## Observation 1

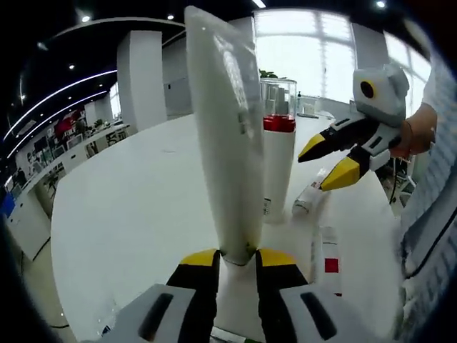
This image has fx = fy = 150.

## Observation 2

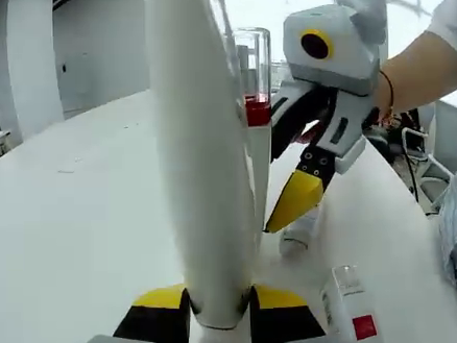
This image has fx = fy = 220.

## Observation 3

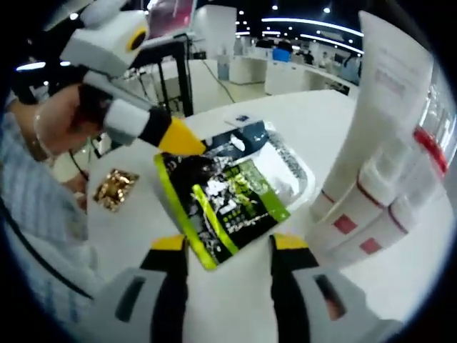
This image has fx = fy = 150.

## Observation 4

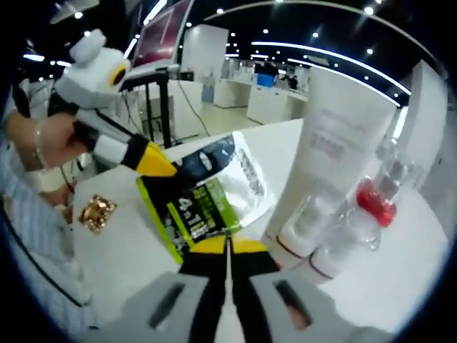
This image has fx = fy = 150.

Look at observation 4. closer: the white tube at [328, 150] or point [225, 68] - the white tube at [328, 150]
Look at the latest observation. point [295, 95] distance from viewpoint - 2.047 metres
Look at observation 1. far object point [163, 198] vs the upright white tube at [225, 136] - point [163, 198]
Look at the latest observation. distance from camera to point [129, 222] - 0.167 metres
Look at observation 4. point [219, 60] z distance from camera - 3.107 metres
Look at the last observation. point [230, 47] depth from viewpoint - 3.497 metres
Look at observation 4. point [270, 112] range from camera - 2.300 metres
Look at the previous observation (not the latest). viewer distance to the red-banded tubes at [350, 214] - 0.069 metres
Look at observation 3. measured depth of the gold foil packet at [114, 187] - 0.161 metres
